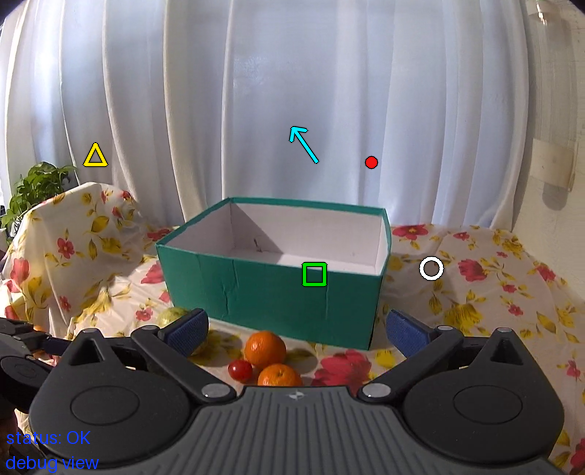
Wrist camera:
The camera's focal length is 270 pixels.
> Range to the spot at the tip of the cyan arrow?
Depth: 534 mm.
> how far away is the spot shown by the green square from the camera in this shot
Looks like 271 mm.
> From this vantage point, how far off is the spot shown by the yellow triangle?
About 606 mm from the camera.
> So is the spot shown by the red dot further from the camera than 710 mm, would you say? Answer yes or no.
No
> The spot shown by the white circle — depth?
Depth: 456 mm.
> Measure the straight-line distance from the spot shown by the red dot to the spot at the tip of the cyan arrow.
My estimate is 182 mm.
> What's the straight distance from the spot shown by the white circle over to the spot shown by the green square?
My estimate is 295 mm.
